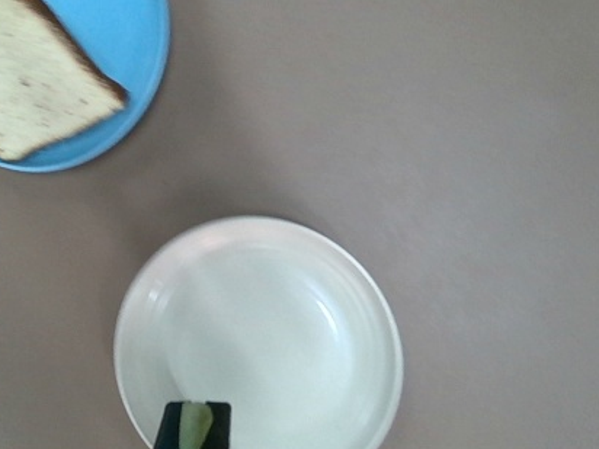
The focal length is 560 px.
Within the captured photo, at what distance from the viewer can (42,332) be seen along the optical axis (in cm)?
41.6

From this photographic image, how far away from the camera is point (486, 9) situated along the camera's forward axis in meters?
0.394

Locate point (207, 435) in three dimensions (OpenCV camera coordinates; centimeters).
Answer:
(-2.3, 5.2, 13.5)

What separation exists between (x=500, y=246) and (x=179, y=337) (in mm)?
233

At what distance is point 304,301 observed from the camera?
1.302 ft

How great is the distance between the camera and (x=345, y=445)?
0.392 metres

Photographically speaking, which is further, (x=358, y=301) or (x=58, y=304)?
(x=58, y=304)

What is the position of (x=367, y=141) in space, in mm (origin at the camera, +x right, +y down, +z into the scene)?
(46, -58, 400)

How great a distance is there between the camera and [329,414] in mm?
398

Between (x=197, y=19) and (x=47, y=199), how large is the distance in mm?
176

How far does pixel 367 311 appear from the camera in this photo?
0.388 meters

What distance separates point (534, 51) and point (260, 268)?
0.767 feet

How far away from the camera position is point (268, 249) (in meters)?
0.392

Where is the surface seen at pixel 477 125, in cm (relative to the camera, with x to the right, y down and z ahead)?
(11.9, -6.7, 39.6)

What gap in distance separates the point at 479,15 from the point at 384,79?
0.244ft

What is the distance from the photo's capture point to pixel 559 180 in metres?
0.395

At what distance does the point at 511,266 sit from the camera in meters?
0.397

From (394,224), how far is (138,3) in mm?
240

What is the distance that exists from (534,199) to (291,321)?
18.4 cm
